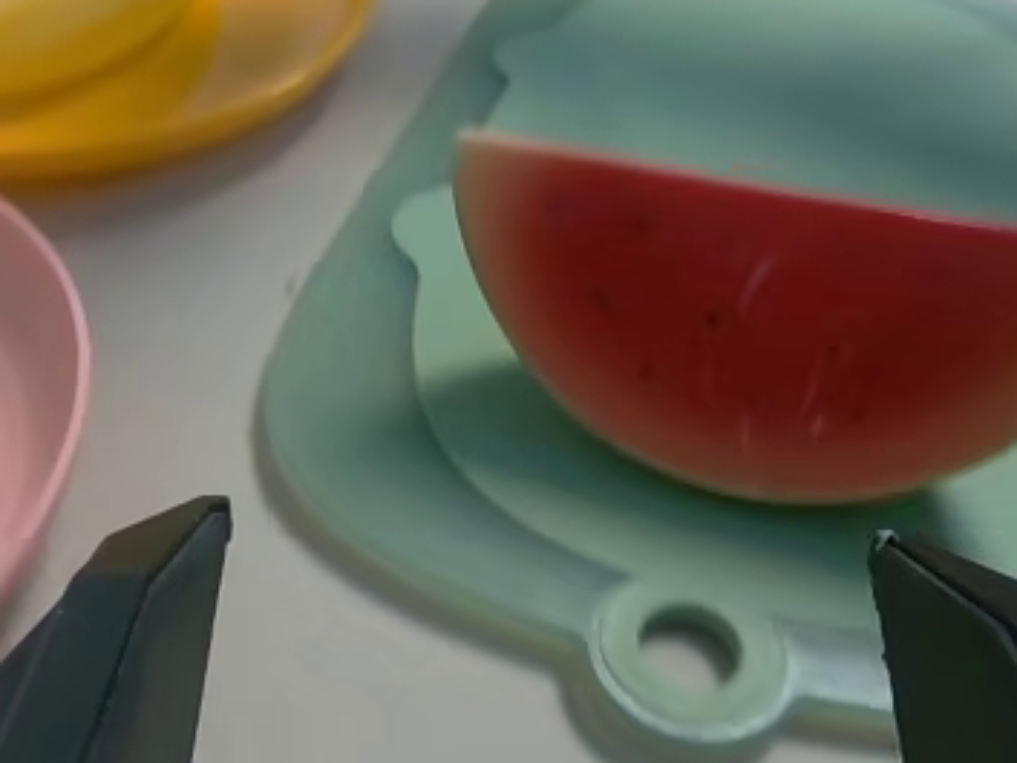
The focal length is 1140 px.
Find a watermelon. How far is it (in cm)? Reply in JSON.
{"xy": [785, 346], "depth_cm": 20.5}
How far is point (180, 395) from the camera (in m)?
0.25
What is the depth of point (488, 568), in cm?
21.8
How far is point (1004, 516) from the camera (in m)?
0.23
